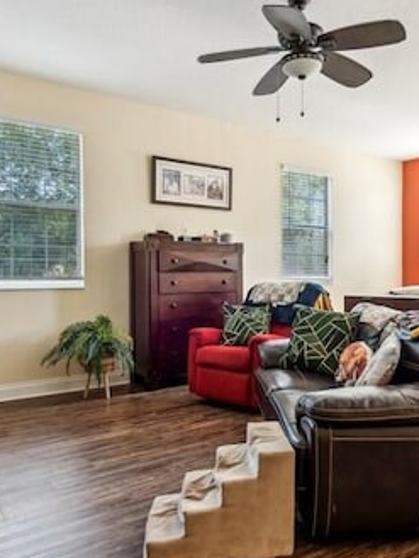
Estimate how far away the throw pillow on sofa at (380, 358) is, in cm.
222.3
